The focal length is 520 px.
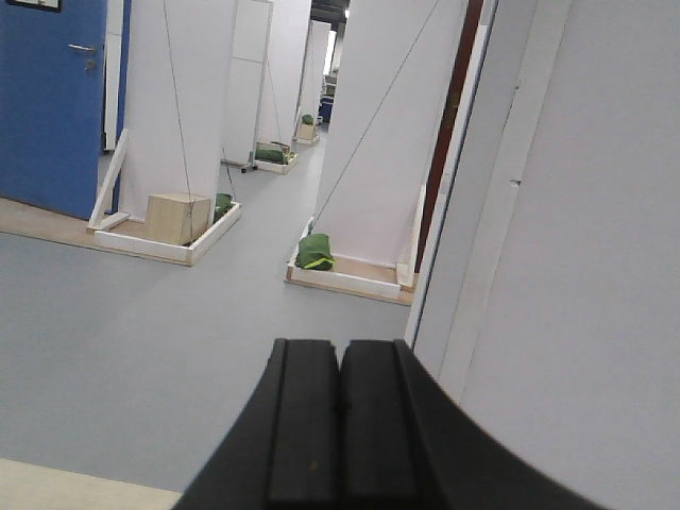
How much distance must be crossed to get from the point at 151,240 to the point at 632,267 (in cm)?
255.6

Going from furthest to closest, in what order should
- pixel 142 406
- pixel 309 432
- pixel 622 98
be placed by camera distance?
pixel 142 406 → pixel 622 98 → pixel 309 432

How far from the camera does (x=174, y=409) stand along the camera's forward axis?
5.341 ft

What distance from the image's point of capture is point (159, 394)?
168.3cm

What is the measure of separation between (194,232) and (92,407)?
1466 millimetres

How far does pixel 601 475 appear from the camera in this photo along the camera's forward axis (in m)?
0.576

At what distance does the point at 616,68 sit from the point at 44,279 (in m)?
2.400

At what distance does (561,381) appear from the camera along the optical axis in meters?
0.554

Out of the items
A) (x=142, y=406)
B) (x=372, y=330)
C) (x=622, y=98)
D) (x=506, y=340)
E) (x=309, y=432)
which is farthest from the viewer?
(x=372, y=330)

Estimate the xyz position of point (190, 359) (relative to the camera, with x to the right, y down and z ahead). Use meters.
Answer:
(-0.530, 0.431, 1.905)

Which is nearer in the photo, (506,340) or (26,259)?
(506,340)

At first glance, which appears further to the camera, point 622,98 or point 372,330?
point 372,330

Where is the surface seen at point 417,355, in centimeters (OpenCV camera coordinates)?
(8.3, 11.9, 54.4)

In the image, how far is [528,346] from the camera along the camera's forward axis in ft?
1.794

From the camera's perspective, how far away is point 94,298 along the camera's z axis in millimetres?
2218

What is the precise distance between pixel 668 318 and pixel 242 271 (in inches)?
94.47

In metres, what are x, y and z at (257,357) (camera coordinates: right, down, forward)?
(-0.303, 0.445, 1.996)

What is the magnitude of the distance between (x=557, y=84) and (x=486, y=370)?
0.294 m

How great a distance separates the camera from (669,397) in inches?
21.61

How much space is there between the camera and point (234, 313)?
2.297 metres

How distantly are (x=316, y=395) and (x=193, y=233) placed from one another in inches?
115.48

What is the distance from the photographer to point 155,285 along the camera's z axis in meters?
2.429

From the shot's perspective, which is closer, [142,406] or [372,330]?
[142,406]
